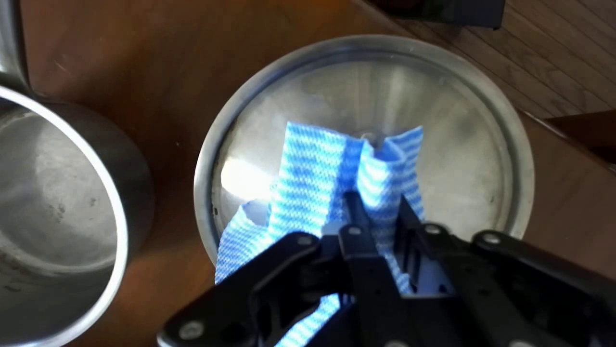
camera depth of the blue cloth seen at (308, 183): 17 cm
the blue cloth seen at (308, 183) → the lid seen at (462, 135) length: 10 cm
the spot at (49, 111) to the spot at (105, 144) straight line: 3 cm
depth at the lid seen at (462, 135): 21 cm
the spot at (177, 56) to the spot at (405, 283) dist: 21 cm
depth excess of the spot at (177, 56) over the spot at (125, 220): 6 cm
